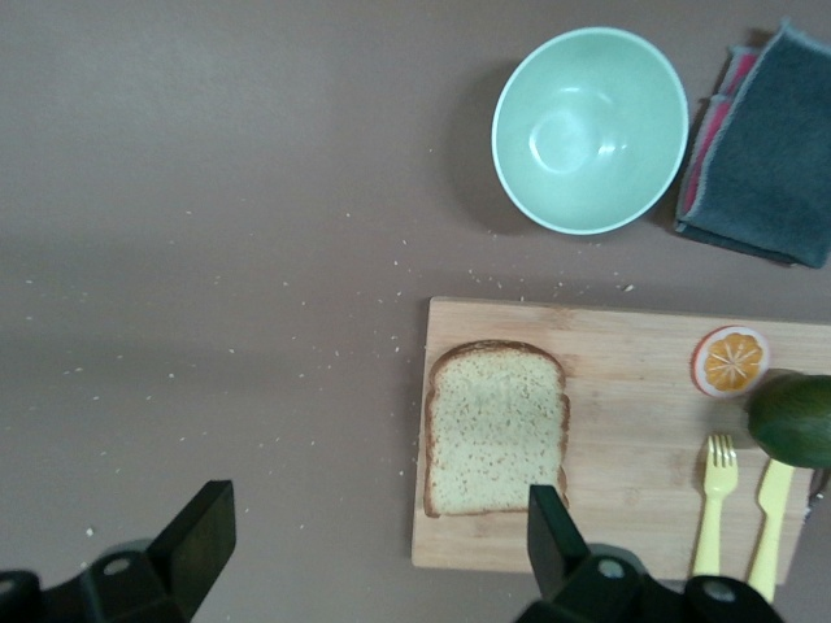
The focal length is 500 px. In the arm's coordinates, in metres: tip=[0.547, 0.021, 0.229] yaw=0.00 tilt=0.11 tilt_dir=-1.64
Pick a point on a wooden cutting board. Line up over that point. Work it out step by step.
Wooden cutting board: at (642, 421)
Spot straight below the gripper: (403, 321)
Gap right in the picture ≈ 0.188 m
Gap up in the picture ≈ -0.081 m
Picture right, in the arm's axes = (cos(yaw), sin(yaw)) = (cos(0.00), sin(0.00)) = (1.000, 0.000)
Picture up, in the arm's axes = (-sin(yaw), cos(yaw)) = (0.000, 1.000)
Move = gap right * picture right + gap up * picture up = 0.188 * (1.000, 0.000) + (-0.081) * (0.000, 1.000) = (0.188, -0.081) m
New position = tip + move = (0.547, 0.021) + (0.188, -0.081) = (0.735, -0.060) m
Distance to move = sqrt(0.188^2 + (-0.081)^2) = 0.205 m
Already lined up (within 0.02 m)? 0.205 >= 0.02, so no
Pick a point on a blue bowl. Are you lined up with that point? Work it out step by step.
Blue bowl: at (590, 133)
Spot straight below the gripper: (403, 321)
Gap right in the picture ≈ 0.131 m
Gap up in the picture ≈ 0.136 m
Picture right, in the arm's axes = (cos(yaw), sin(yaw)) = (cos(0.00), sin(0.00)) = (1.000, 0.000)
Picture up, in the arm's axes = (-sin(yaw), cos(yaw)) = (0.000, 1.000)
Move = gap right * picture right + gap up * picture up = 0.131 * (1.000, 0.000) + 0.136 * (0.000, 1.000) = (0.131, 0.136) m
New position = tip + move = (0.547, 0.021) + (0.131, 0.136) = (0.678, 0.157) m
Distance to move = sqrt(0.131^2 + 0.136^2) = 0.189 m
Lined up (within 0.02 m)? 0.189 >= 0.02, so no
